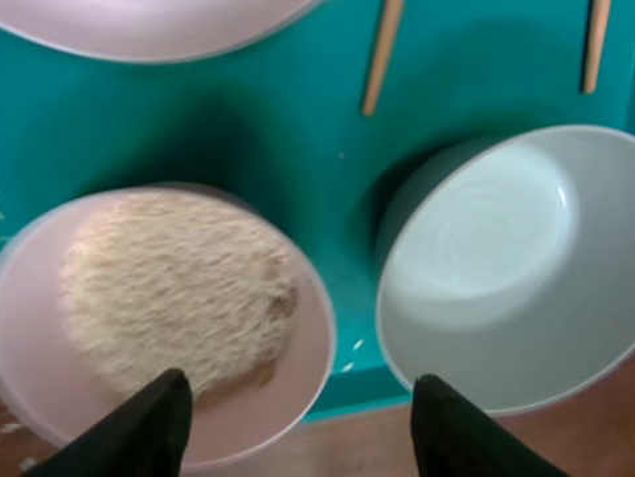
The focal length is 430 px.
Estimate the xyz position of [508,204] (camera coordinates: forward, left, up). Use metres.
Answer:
(0.193, -0.085, 0.015)

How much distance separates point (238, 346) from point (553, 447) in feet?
0.73

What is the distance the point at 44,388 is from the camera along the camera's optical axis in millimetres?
158

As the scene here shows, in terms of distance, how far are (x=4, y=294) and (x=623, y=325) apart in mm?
243

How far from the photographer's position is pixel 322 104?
17.1cm

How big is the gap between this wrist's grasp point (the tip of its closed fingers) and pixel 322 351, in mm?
70

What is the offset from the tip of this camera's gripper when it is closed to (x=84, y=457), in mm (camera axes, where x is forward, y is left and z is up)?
(-38, 28, 4)

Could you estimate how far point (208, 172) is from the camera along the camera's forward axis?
0.18 meters

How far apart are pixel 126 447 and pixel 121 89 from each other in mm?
139

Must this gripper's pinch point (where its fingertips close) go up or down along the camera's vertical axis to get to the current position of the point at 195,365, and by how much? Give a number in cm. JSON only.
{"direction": "down", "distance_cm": 2.1}

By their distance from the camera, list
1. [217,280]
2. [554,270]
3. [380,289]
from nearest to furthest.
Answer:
[380,289]
[217,280]
[554,270]

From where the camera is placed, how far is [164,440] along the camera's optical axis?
78 mm

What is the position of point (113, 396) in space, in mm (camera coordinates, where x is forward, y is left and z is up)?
(173, 84, -65)

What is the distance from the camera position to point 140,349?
17.9 centimetres

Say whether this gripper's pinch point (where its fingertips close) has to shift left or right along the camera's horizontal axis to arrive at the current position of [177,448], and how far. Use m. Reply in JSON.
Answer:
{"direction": "left", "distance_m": 0.024}

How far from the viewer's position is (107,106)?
16.1 cm

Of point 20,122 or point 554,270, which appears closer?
point 20,122

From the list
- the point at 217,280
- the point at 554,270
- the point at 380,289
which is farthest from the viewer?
the point at 554,270

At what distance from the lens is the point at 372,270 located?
20.4cm

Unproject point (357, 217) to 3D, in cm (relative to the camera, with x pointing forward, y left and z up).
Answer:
(19.3, -1.8, 0.9)

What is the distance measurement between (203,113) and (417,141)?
3.49 inches

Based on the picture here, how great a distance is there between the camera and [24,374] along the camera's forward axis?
0.15 metres

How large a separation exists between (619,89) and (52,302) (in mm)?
249

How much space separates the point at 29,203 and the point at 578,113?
23.5cm

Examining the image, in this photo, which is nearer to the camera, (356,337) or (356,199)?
(356,199)

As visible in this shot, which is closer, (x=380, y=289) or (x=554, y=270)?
(x=380, y=289)

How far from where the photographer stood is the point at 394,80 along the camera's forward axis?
0.17 metres
